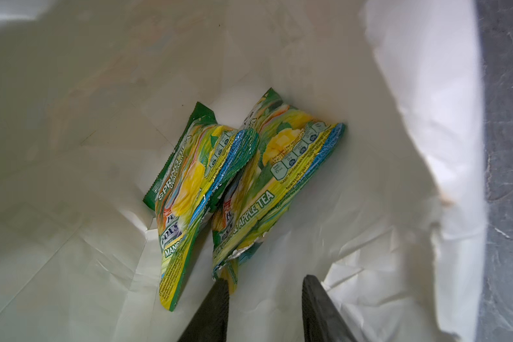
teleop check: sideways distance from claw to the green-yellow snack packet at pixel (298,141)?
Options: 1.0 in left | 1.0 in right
1.0 in right

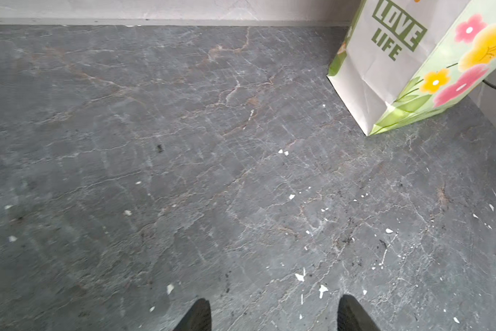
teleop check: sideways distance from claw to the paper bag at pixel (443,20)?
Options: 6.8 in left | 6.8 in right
6.8 in right

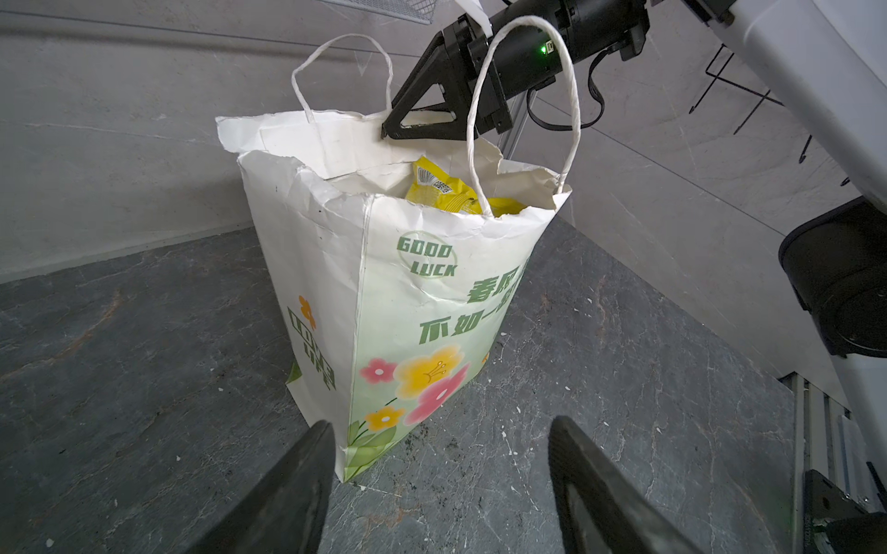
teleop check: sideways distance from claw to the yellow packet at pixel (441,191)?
0.1 in right

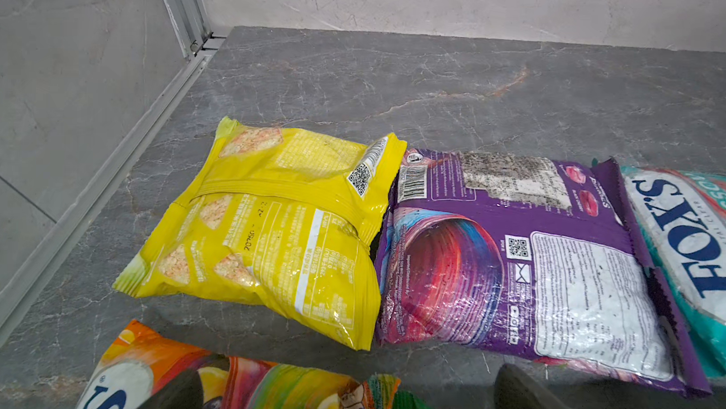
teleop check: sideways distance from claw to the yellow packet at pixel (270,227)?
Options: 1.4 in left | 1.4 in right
1.4 in left

